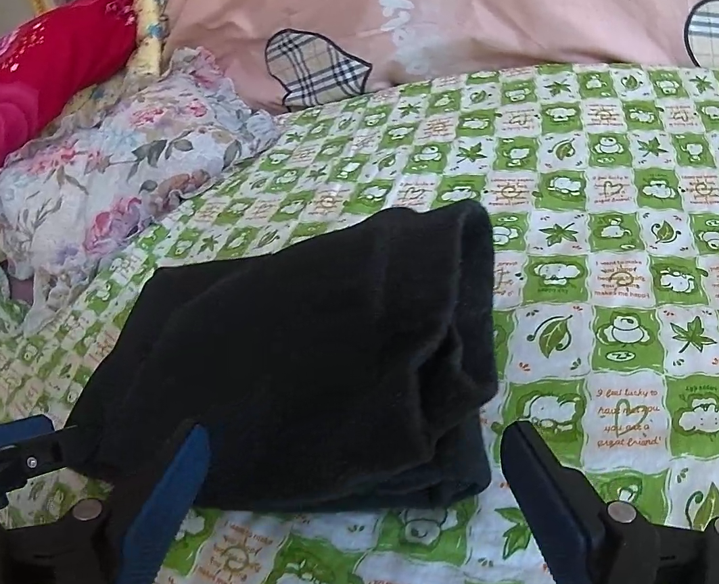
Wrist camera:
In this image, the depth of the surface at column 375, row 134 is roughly 42.1 cm.
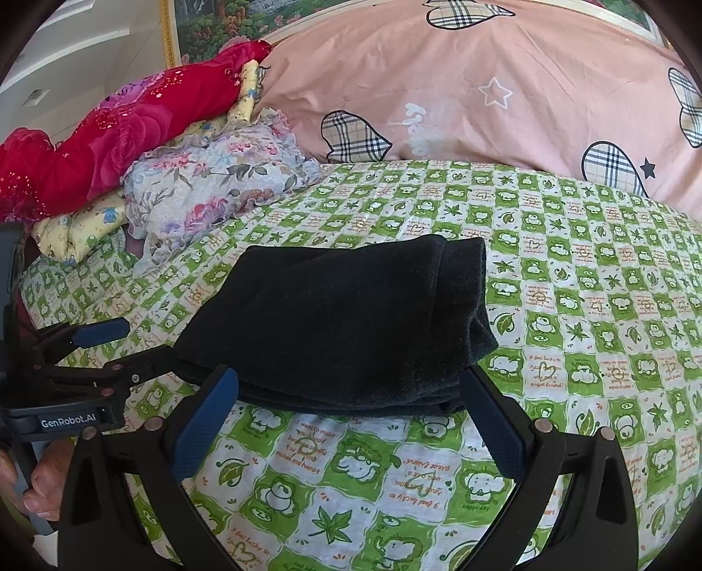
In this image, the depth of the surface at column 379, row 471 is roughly 14.0 cm.
